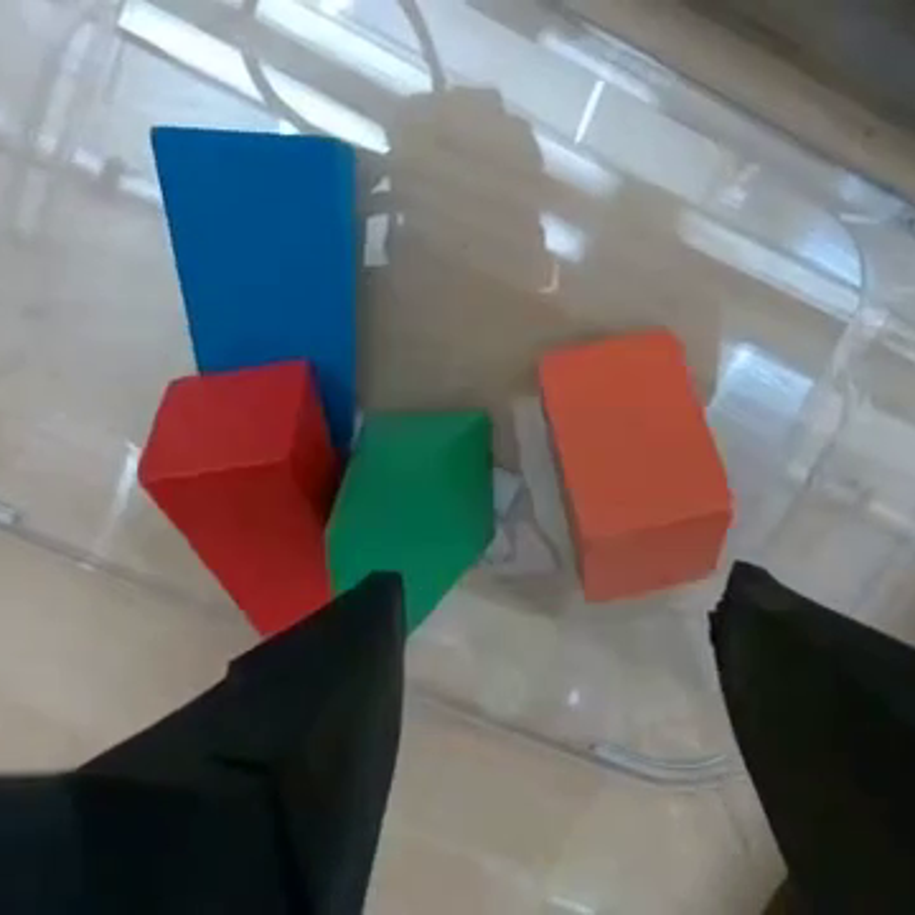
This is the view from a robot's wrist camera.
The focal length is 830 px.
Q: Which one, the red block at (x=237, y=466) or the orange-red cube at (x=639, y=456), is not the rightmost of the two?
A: The red block
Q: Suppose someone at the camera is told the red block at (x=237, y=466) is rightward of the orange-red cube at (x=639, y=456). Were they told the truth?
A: No
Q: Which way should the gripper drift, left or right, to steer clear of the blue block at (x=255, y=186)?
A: Right
